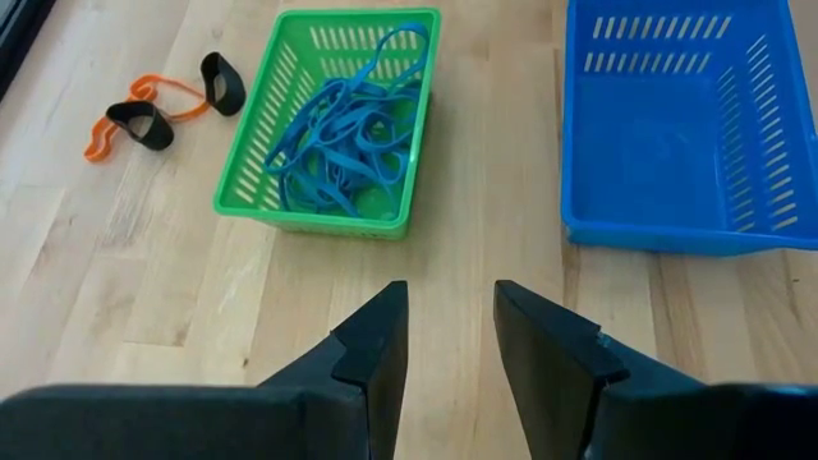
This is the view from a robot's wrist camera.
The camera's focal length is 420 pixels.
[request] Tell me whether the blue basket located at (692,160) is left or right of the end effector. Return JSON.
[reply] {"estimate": "right"}
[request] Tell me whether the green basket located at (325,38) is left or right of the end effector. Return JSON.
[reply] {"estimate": "left"}
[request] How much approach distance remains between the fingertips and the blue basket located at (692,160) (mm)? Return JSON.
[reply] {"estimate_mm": 159}
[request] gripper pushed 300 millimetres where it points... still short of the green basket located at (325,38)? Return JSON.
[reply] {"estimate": false}
